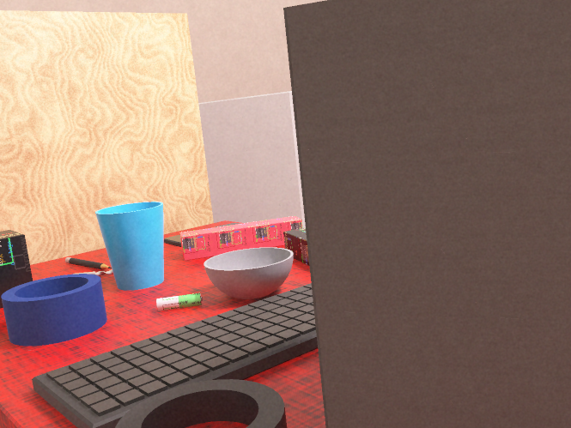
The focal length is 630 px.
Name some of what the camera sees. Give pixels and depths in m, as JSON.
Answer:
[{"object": "bowl", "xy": [250, 278], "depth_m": 0.707}, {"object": "pen", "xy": [87, 263], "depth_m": 0.996}, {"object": "box", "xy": [236, 237], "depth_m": 0.987}, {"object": "keyboard", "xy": [183, 358], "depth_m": 0.535}]

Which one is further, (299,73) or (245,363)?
(245,363)

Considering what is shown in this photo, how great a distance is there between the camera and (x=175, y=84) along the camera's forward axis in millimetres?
1284

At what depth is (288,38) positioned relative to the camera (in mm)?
355

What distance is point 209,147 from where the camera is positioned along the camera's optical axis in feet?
7.568

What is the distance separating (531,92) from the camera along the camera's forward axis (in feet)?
1.000

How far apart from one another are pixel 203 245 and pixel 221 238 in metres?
0.029

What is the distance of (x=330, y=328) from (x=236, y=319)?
25.8cm

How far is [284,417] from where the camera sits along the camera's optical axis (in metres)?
0.407

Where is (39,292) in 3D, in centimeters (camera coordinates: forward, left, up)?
(73.1, 28.1, -9.0)

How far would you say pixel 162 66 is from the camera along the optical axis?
1.264 meters

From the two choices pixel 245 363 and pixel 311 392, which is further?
pixel 245 363

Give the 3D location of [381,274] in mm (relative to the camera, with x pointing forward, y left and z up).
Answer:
(356, -54, -34)

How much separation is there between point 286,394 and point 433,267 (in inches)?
7.71

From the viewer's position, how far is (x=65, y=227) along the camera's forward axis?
3.825ft

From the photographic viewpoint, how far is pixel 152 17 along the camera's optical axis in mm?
1244

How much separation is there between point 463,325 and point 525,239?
0.058 meters
